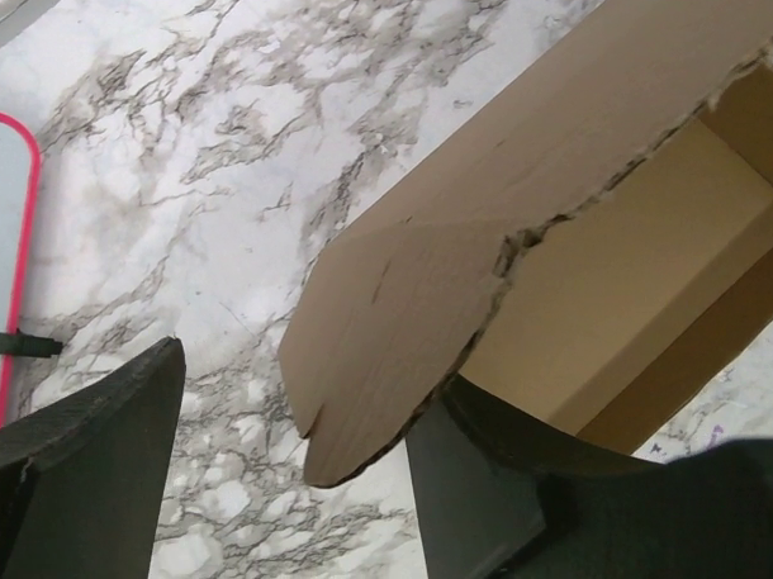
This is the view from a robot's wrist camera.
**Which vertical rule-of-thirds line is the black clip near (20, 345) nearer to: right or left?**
left

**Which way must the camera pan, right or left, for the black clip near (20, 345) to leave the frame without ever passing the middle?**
right

